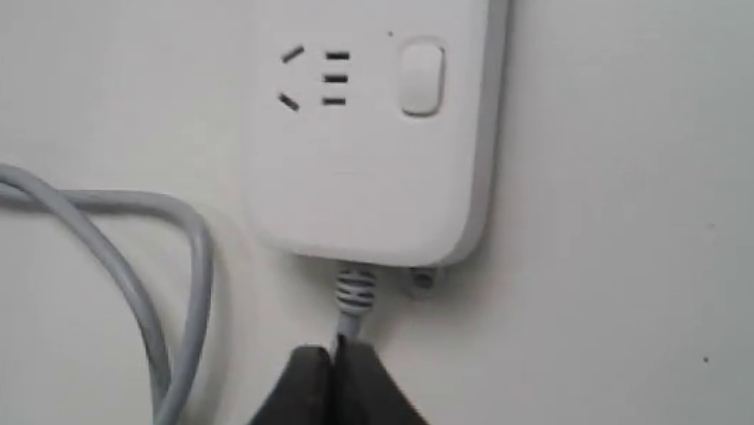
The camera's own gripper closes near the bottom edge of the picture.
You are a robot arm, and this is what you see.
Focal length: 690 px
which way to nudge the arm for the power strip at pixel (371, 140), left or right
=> Right.
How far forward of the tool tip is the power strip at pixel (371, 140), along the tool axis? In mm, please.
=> Approximately 84 mm.
